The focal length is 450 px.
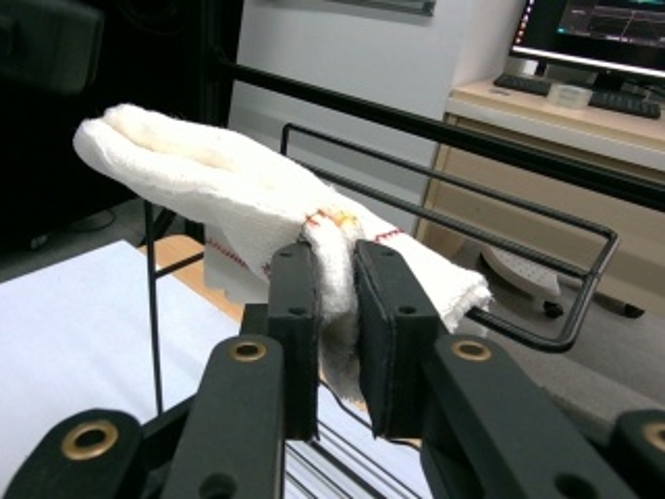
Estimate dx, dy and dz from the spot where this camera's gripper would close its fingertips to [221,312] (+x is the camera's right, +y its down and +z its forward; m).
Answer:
(-0.129, 0.067, 0.403)

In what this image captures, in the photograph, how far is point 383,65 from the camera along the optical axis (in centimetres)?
136.5

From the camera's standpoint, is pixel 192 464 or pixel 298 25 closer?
pixel 192 464

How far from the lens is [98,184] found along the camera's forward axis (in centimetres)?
168.9

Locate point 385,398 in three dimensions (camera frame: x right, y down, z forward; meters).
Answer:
(0.009, 0.026, 0.079)

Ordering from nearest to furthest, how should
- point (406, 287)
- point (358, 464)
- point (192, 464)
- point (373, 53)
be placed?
point (192, 464) < point (406, 287) < point (358, 464) < point (373, 53)

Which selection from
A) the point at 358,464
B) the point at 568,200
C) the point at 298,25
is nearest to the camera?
the point at 358,464

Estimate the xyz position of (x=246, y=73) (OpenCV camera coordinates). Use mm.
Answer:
(-256, -518, 1313)

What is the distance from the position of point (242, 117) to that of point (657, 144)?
4.359ft

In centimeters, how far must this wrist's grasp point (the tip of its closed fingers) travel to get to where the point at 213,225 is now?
4.5

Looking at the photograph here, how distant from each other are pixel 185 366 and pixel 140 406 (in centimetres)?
6.0

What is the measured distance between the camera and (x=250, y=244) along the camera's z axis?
125 mm

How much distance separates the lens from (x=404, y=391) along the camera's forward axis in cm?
7.8

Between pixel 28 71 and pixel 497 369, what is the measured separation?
151 millimetres

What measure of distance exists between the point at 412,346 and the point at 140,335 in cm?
45.5

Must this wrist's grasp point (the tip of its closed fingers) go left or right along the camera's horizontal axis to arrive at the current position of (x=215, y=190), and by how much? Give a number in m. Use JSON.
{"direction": "left", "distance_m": 0.033}

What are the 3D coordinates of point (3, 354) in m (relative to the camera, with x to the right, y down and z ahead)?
(-0.321, 0.103, 0.412)

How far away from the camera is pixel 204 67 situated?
138.5 cm

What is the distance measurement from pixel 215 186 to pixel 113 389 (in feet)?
1.16

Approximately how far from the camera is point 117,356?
0.43m

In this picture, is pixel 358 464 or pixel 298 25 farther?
pixel 298 25

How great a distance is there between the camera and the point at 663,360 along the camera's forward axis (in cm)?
157.9

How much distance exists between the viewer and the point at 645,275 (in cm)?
120.8

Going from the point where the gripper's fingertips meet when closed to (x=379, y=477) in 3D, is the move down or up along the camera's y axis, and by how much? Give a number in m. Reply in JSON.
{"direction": "down", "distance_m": 0.182}

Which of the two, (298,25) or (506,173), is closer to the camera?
(506,173)

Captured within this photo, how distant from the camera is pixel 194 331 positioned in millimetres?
483

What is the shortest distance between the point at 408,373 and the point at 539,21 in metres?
1.70
